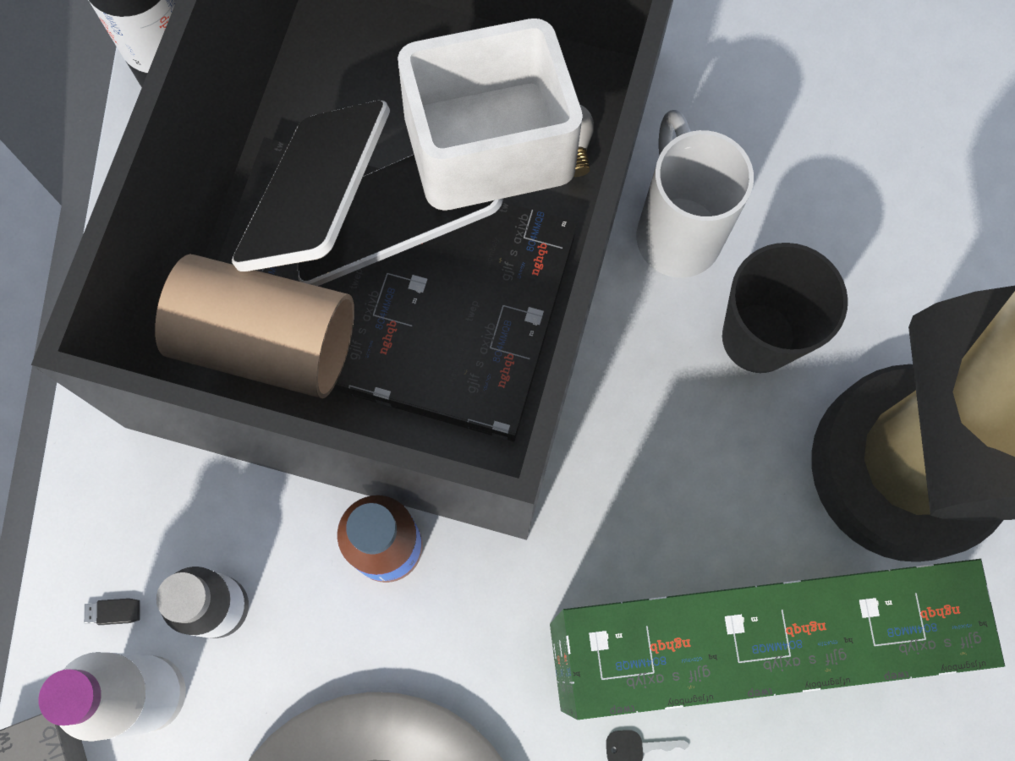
Quick sanity check: the bottle located at 202,603 more than 130 cm out from the camera?
a) No
b) Yes
Answer: a)
what is distance of the box located at 774,639 to the camera
a) 61.5 cm
b) 240.3 cm
c) 121.6 cm
d) 31.1 cm
Answer: a)
Is the separation between pixel 617,157 and the camera under 100 cm?
a) No
b) Yes
Answer: b)
Please report the distance between the lens and pixel 458,734.
a) 120.3 cm
b) 29.4 cm
c) 75.2 cm
d) 47.0 cm
Answer: c)
